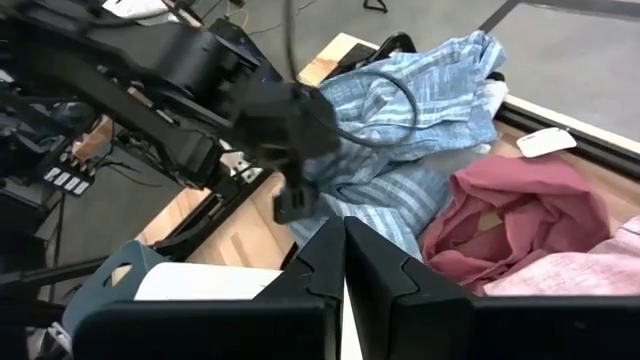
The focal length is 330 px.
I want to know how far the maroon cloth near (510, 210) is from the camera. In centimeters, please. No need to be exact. Around 34 centimeters.
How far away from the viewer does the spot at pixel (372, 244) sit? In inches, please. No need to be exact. Around 3 inches.
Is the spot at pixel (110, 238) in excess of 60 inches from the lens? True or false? True.
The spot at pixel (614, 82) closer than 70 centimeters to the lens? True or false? False.
